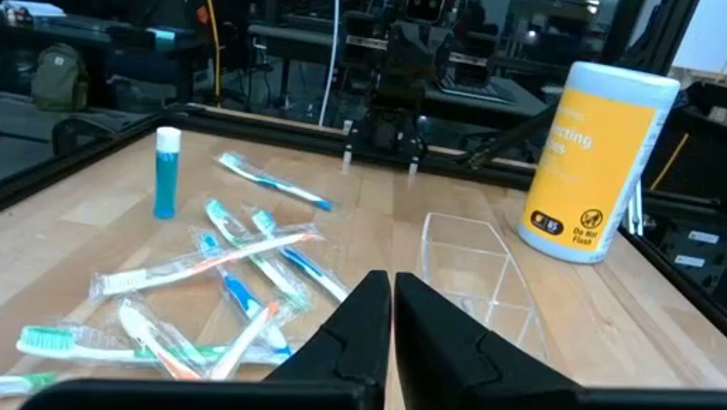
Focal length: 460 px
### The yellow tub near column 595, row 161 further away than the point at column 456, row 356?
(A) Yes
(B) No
A

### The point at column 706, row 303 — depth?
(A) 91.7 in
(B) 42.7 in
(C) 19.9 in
C

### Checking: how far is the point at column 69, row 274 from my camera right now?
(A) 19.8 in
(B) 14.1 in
B

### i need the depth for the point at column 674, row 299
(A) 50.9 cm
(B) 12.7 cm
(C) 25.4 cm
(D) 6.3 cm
A

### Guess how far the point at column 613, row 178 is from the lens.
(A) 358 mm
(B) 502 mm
B

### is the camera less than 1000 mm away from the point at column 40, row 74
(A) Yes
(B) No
B

